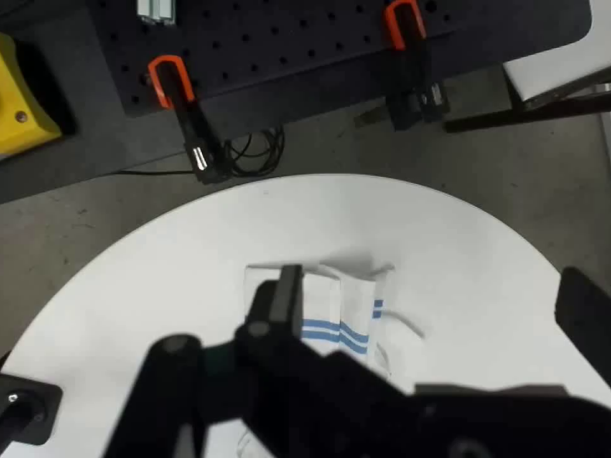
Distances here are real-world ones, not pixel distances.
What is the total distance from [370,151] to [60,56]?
975mm

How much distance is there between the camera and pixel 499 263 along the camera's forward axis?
622mm

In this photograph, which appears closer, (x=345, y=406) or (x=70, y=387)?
(x=345, y=406)

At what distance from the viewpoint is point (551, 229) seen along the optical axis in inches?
56.09

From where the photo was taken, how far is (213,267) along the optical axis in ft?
1.954

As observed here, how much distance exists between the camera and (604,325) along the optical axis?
12.8cm

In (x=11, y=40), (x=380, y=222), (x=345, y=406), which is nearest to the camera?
(x=345, y=406)

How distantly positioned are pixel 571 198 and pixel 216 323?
126.6cm

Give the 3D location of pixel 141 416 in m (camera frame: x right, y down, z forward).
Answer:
(-0.030, 0.035, 0.090)

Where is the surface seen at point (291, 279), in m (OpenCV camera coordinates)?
(-0.004, 0.016, 0.145)

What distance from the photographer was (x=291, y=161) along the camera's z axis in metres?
1.317

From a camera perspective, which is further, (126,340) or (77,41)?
(126,340)

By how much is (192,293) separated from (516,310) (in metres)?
0.439

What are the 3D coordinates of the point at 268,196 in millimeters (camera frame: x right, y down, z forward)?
(-45, -41, 585)

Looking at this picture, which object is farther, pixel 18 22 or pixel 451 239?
pixel 451 239

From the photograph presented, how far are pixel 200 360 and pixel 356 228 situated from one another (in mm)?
504

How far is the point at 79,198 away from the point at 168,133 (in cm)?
90.5

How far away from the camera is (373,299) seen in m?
0.569

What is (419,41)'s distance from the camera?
43.2 cm

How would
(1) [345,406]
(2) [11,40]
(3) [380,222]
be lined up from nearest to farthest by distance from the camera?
(1) [345,406] → (2) [11,40] → (3) [380,222]

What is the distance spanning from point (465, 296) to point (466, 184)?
0.827 m

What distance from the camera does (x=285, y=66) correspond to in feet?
1.458

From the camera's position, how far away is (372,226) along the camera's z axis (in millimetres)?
602
